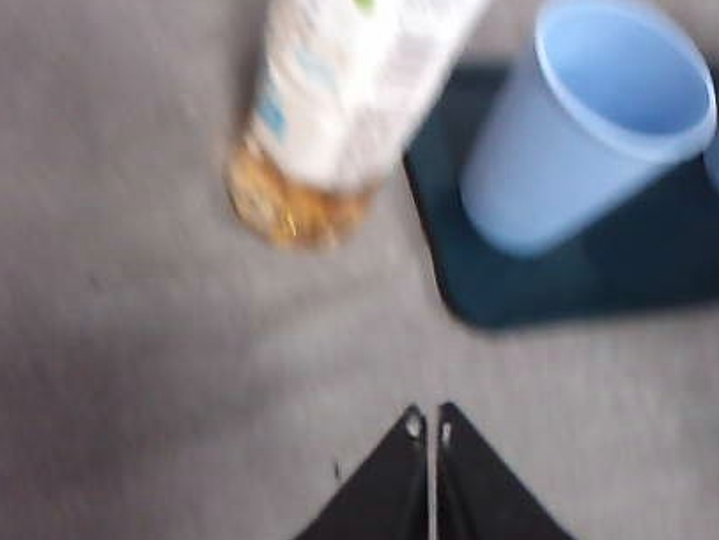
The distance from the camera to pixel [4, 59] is 38.9 cm.
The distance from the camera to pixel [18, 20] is 40.0 cm.
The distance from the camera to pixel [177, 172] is 38.5 cm.
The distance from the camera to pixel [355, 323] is 37.2 cm.
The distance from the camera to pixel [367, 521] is 8.9 cm.
